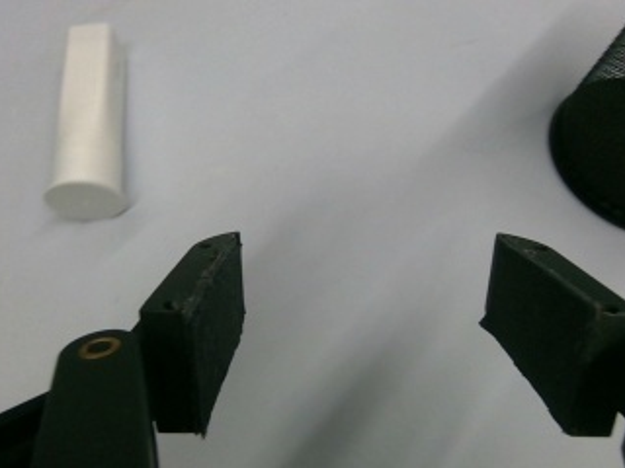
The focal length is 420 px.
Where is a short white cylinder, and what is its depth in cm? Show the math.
Position in the image: (90, 119)
Endpoints: (57, 122), (125, 122)
Size in pixels = 125 − 57 = 68 px
Physical size ≈ 2.6 cm
Depth = focal length × physical size / size in pixels = 420 × 2.6 / 68 = 16.1 cm
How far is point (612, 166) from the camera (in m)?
0.169
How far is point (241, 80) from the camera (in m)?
0.209
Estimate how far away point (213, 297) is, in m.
0.078
